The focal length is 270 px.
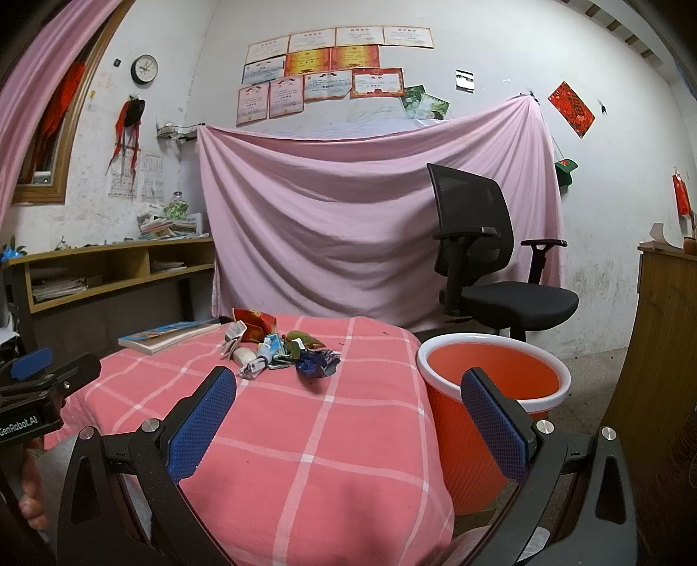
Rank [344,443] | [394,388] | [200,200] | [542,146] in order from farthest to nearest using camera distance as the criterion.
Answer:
[200,200]
[542,146]
[394,388]
[344,443]

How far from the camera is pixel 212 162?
1.158 metres

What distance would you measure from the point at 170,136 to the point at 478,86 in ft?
5.757

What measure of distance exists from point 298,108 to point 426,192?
31.70 inches

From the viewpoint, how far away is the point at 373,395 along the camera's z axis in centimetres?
28.7

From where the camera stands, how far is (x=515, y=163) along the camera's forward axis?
1.023 meters

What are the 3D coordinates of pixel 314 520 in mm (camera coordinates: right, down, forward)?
(-20, 153, 128)

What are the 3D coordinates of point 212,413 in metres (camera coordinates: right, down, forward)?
(-0.049, 0.046, 0.083)

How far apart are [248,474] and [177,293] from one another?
4.988 feet

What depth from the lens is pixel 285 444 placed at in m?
0.202

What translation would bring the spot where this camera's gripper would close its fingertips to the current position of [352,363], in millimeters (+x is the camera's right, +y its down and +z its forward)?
(9, 66, 234)

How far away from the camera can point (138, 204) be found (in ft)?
3.339

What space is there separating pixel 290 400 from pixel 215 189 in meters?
1.262

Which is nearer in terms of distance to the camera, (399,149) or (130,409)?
(130,409)

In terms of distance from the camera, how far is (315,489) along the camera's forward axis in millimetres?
155

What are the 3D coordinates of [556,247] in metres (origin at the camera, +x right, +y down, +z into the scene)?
(1.035, -0.212, 1.001)

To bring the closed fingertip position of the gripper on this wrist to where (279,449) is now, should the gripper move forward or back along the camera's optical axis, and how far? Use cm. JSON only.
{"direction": "forward", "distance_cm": 6.5}

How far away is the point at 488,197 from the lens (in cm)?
101.0

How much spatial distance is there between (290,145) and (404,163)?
54.9 cm

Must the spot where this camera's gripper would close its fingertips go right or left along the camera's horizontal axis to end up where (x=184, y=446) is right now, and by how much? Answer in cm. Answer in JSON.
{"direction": "left", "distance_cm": 5.1}

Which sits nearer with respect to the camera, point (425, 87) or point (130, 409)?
point (130, 409)

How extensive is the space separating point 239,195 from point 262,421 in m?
1.207

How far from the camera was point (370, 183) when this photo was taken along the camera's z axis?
114.4 centimetres

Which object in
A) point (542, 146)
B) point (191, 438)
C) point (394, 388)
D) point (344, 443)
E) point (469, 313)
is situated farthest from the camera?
point (542, 146)

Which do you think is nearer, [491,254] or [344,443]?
[344,443]

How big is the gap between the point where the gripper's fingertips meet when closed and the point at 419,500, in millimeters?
137

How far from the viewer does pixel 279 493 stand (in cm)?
14.8
